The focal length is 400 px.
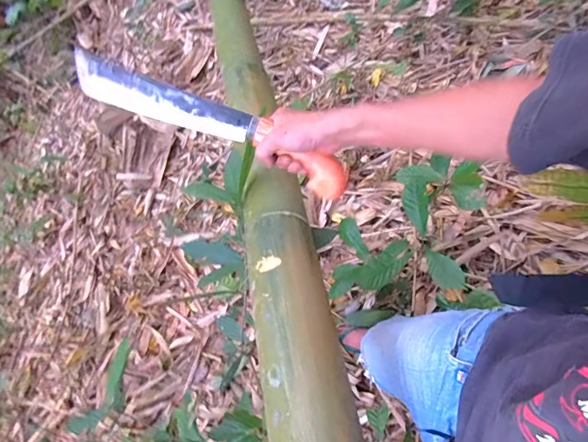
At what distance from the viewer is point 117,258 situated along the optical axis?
200.0 centimetres

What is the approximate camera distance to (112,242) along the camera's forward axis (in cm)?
208.6

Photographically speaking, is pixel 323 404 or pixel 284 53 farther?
pixel 284 53

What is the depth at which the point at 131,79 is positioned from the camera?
0.534 meters

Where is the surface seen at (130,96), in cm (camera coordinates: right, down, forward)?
(-22.9, -17.3, 55.2)

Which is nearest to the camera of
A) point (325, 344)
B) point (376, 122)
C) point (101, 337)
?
point (376, 122)

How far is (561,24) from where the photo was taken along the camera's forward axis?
1.654 meters

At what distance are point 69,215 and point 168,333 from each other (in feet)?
3.860

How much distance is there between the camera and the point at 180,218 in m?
1.982

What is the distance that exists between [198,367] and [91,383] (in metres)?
0.432

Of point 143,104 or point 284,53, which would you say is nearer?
point 143,104

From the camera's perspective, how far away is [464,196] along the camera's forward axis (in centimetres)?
99.7

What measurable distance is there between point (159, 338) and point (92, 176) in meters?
1.388

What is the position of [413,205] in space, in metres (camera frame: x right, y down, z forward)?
(0.292, -0.038, 0.961)

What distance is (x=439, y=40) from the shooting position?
2.036m

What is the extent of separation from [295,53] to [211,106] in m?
2.215

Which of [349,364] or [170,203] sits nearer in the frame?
[349,364]

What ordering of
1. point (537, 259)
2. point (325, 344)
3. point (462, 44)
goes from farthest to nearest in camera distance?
point (462, 44) > point (537, 259) > point (325, 344)

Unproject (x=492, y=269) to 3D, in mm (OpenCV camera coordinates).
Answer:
(598, 146, 1190)

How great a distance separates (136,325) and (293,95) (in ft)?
4.808

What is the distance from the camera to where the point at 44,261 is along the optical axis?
2.391 metres

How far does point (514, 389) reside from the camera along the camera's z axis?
34.1 centimetres

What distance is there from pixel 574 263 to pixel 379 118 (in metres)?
0.971
